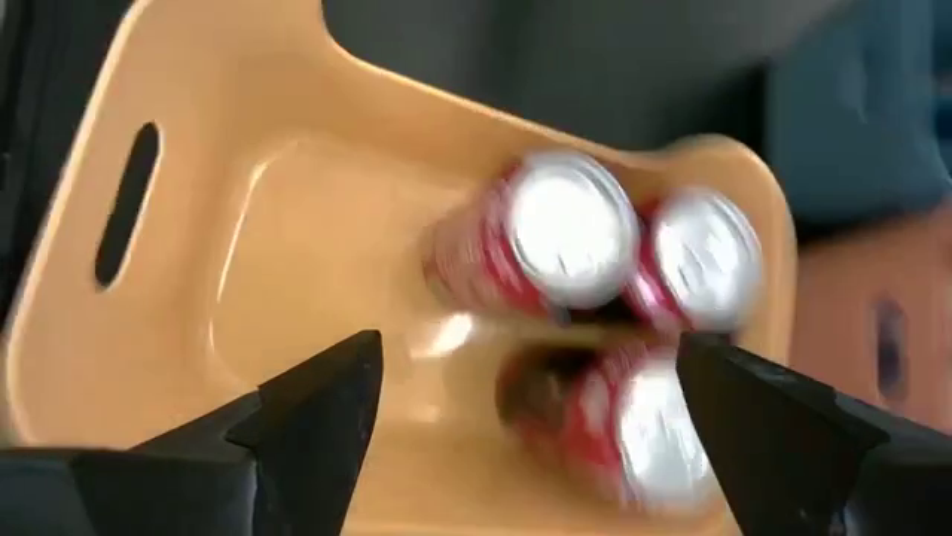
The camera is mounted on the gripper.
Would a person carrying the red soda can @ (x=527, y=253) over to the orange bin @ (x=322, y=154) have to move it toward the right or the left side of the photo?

Left.

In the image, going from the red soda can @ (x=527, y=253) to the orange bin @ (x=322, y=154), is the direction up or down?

Up.

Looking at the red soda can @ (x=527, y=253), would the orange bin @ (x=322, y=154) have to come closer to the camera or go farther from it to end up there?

Closer.

